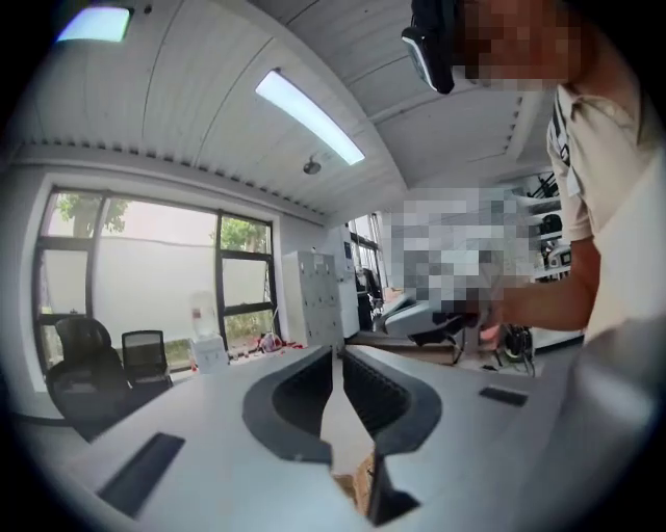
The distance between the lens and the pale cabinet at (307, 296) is 2.31 m.
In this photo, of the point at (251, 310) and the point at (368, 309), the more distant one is the point at (368, 309).
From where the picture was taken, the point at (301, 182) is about 2.26 m away.
